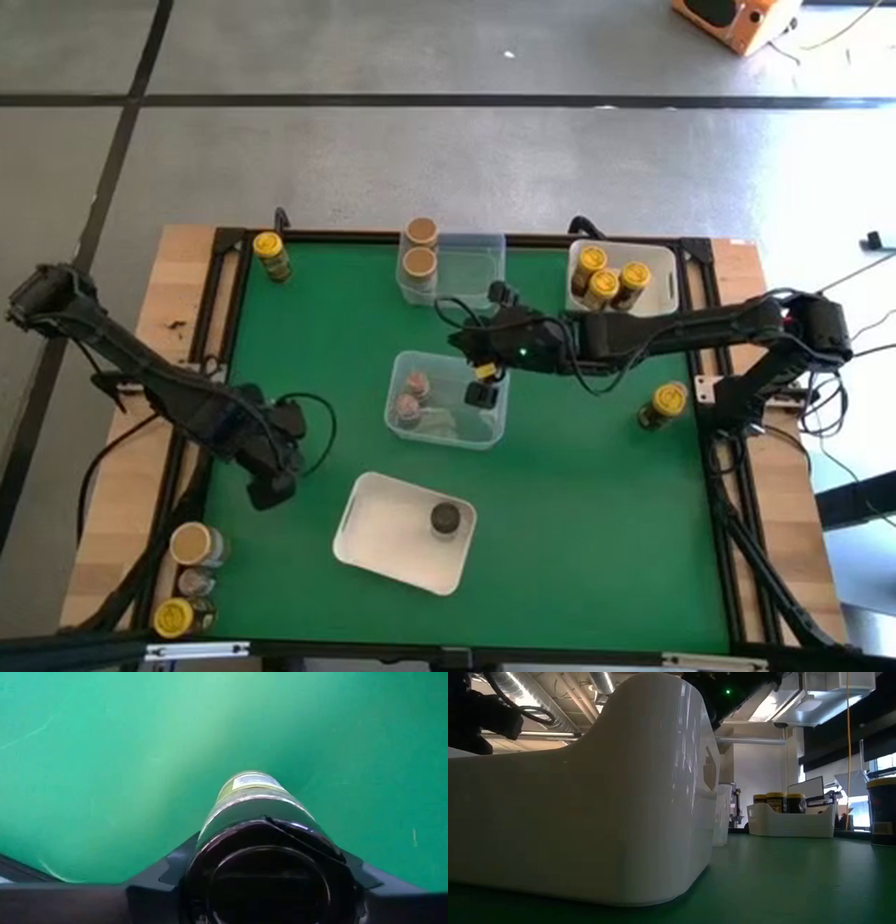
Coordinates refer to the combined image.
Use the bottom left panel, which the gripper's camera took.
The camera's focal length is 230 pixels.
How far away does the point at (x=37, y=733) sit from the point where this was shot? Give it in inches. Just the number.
6.3
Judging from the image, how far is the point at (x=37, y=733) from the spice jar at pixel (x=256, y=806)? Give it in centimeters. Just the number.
17.0
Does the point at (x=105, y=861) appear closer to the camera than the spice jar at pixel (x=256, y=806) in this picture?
no
